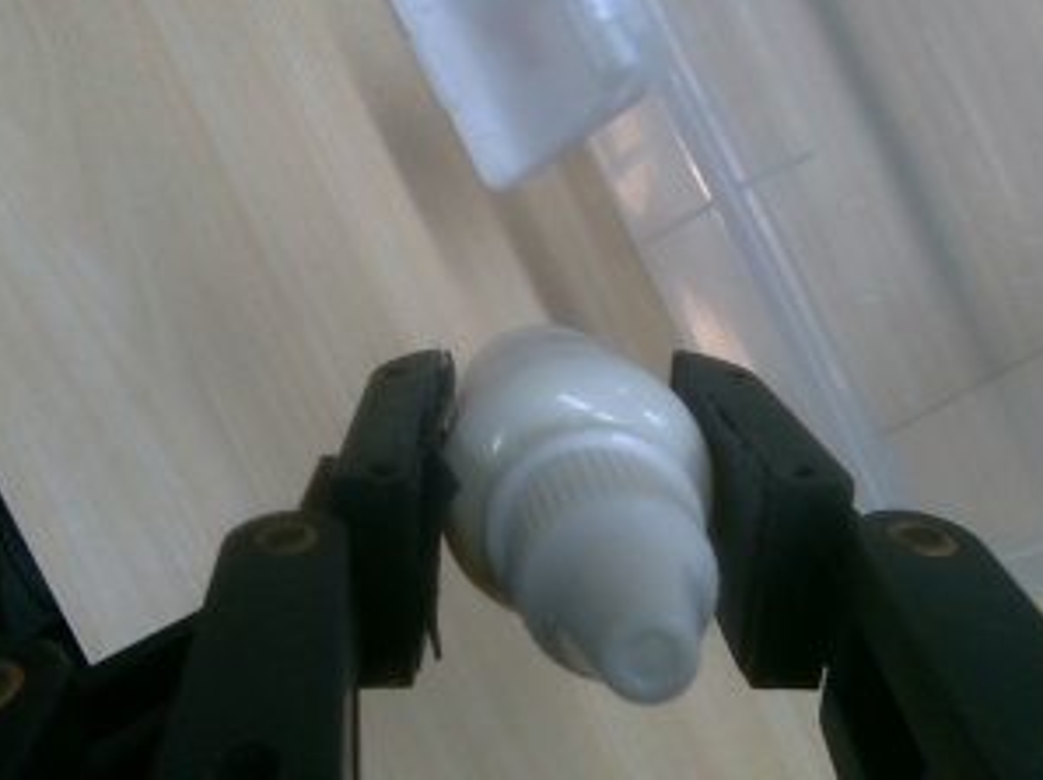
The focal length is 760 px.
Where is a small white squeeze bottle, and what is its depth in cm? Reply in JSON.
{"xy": [575, 505], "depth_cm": 7.2}
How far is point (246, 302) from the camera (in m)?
0.239
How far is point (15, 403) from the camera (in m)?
0.237
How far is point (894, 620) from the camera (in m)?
0.060
